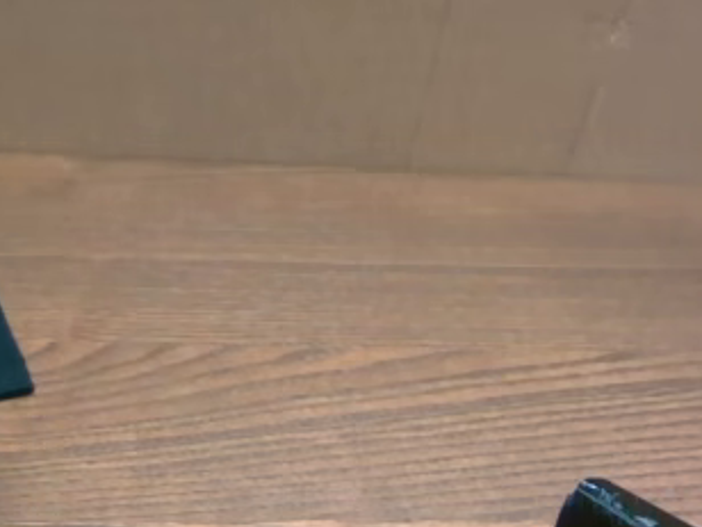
deeper of the spot at pixel (306, 30) and the spot at pixel (616, 432): the spot at pixel (306, 30)
the spot at pixel (112, 76)-the spot at pixel (144, 258) closer to camera: the spot at pixel (144, 258)
real distance the spot at pixel (616, 432) to the spot at pixel (700, 461): 38 millimeters
